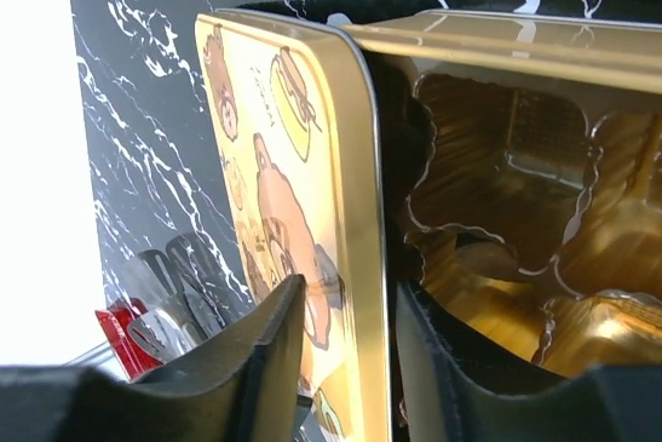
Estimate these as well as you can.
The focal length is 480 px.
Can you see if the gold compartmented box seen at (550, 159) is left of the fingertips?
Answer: No.
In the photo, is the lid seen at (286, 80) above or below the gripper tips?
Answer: Above.
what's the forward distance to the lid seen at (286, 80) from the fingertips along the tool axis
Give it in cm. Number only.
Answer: 3.4
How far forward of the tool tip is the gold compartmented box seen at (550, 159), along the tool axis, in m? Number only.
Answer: 0.030
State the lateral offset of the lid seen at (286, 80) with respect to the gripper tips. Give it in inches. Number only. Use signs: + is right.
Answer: -0.7
